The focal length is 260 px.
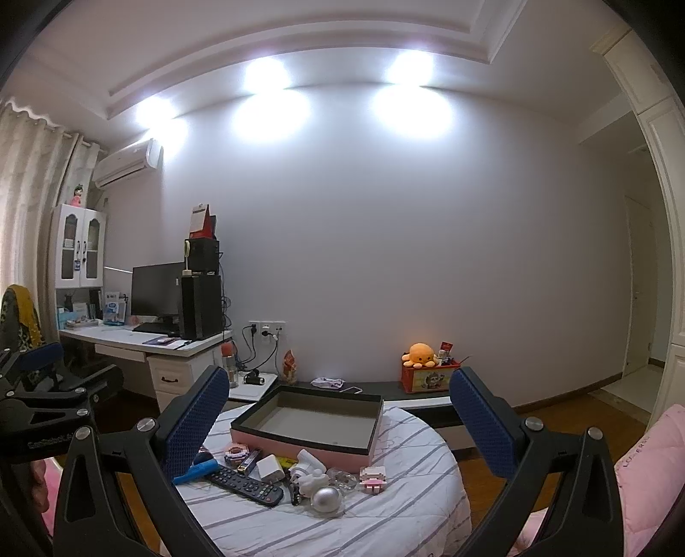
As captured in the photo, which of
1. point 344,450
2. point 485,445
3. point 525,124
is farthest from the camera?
point 525,124

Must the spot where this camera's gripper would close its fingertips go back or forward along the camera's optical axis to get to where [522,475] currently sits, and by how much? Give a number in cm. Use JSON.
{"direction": "back", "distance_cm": 8.7}

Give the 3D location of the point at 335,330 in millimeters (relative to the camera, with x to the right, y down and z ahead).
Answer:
(-8, 226, 1631)

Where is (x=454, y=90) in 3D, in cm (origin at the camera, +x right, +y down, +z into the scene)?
(95.4, -165.5, 152.0)

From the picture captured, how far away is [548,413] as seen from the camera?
56.75 inches

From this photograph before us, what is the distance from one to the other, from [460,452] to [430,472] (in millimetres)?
1229

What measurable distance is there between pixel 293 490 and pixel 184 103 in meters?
2.530

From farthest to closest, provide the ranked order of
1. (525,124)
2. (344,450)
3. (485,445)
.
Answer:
1. (525,124)
2. (344,450)
3. (485,445)

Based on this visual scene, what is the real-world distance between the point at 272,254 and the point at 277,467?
1.412 metres

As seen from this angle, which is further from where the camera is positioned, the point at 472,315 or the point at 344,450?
the point at 472,315

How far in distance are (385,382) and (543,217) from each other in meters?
1.739

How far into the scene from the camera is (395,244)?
1.595m

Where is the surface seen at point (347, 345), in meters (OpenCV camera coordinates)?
(0.064, 0.321, 1.630)

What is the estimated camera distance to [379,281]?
160.7 cm

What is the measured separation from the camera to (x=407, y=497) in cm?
30.9

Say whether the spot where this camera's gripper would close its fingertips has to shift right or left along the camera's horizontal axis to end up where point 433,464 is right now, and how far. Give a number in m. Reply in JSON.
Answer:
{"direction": "right", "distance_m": 0.176}

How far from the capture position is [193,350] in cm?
117.2

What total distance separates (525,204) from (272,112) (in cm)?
202.0

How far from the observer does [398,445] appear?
0.467 m

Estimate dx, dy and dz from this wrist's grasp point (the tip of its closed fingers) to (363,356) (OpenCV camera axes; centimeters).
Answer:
(16.3, 36.0, 149.9)

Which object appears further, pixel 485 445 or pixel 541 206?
pixel 541 206

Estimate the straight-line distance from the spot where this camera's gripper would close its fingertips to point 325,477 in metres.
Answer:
0.319

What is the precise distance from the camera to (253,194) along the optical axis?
162.8cm

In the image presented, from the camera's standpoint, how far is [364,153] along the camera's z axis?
1582 mm

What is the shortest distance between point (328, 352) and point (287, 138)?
1493 millimetres

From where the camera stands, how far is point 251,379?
146.8cm

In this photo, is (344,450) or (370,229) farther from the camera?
(370,229)
